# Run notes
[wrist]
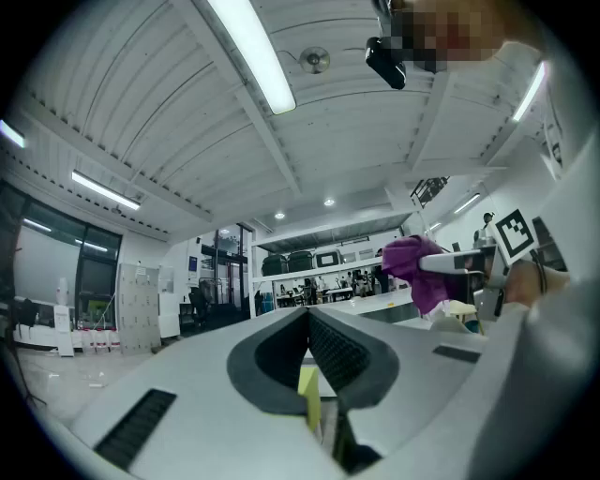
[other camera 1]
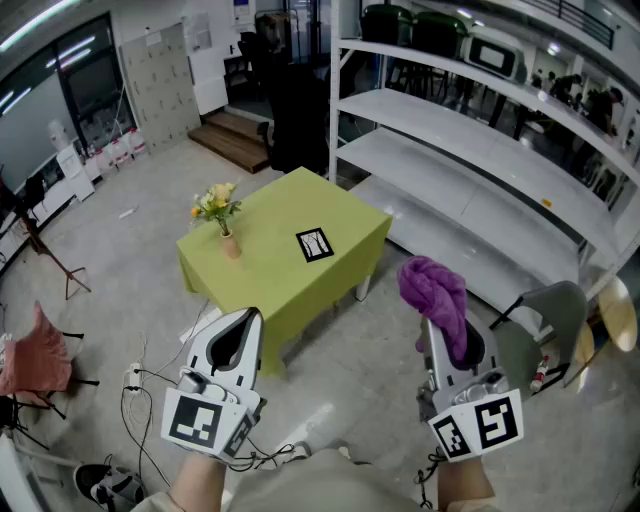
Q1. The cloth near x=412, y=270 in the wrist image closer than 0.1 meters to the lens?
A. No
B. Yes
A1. A

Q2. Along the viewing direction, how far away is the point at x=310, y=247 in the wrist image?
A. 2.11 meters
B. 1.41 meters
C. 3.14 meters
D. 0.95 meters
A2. A

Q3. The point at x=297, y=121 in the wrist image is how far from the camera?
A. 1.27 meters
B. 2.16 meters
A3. A

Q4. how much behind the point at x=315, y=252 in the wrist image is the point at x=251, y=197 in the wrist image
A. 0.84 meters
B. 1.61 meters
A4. A

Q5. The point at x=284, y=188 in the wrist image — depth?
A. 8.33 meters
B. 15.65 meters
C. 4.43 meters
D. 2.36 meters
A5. D

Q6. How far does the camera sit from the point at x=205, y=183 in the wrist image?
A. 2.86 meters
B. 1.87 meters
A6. B

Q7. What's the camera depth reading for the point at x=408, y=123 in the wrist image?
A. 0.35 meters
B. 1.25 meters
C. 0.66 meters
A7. B

